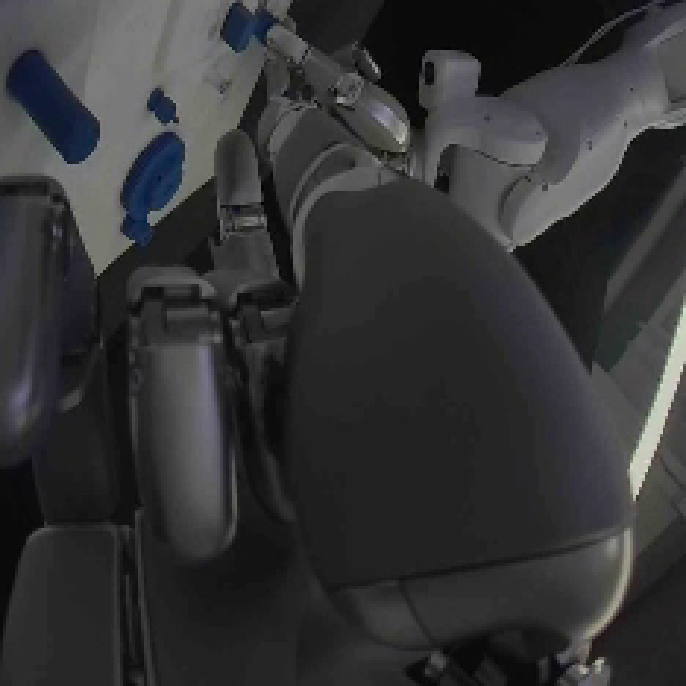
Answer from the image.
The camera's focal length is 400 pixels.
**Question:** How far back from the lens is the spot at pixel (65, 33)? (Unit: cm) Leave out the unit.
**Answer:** 10.5

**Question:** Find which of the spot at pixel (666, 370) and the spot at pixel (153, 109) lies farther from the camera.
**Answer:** spot at pixel (666, 370)

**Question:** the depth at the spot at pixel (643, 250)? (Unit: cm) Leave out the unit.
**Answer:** 218.3

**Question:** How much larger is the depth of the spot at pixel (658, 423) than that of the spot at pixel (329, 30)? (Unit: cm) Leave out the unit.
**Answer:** 121.2

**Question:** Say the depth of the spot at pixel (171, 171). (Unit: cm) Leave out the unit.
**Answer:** 26.5

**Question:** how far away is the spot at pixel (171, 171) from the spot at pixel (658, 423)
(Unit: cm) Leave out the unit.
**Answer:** 226.5

